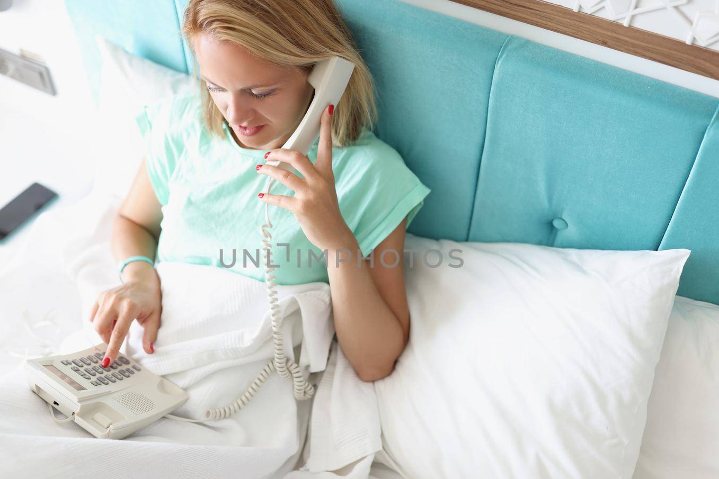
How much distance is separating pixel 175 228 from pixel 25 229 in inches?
22.3

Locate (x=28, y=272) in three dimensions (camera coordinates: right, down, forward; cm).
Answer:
(-71, 7, 137)

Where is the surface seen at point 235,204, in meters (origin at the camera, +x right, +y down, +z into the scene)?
(-0.23, -0.06, 1.19)

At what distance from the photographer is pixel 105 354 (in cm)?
108

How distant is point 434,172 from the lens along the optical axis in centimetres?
118

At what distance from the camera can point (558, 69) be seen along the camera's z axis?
0.97 metres

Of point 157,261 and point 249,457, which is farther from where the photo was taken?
point 157,261

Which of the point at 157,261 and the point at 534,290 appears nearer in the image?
the point at 534,290

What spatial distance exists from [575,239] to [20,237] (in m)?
1.27

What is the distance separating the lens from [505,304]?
41.7 inches

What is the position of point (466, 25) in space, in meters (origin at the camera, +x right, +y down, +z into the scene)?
(0.17, -0.34, 1.03)

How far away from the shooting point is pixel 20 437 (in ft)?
2.88

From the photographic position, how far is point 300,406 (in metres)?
1.19

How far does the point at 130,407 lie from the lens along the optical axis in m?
0.99

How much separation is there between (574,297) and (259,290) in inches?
21.0

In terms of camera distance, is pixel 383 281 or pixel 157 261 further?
pixel 157 261

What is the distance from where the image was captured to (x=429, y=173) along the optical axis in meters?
1.19

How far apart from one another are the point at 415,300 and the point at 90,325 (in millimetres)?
607

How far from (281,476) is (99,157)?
891 mm

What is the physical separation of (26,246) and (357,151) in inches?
31.5

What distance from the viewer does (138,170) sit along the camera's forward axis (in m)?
1.42
